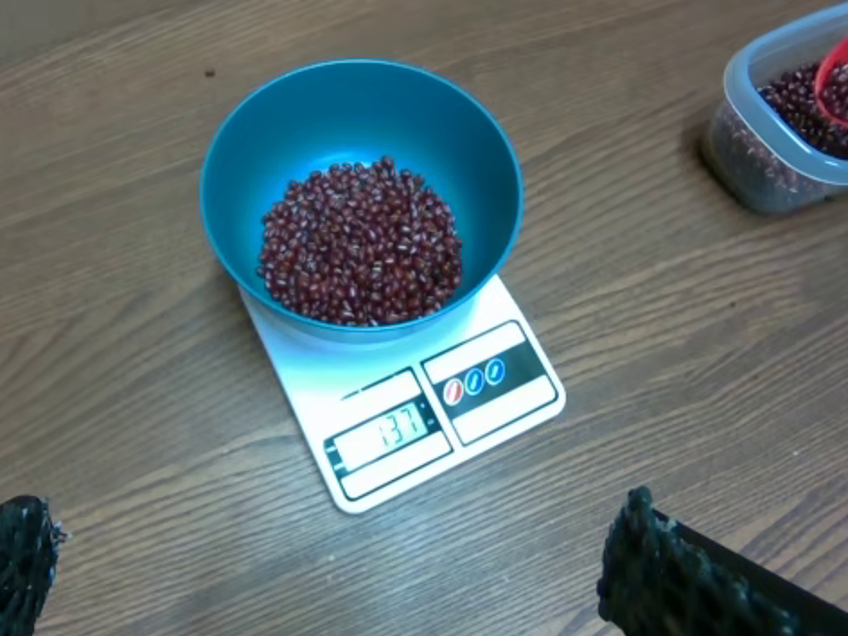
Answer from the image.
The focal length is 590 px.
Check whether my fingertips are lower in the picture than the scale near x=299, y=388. Yes.
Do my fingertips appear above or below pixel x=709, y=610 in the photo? Above.
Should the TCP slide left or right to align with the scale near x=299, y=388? Left.
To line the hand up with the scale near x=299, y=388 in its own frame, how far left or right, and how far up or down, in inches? 0.9 in to the left; 4.5 in down.
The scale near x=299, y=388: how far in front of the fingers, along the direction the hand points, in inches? Approximately 8.8 in.
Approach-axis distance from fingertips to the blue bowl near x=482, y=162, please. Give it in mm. Approximately 273 mm.
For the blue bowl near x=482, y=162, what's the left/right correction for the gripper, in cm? 8.2 cm to the right.
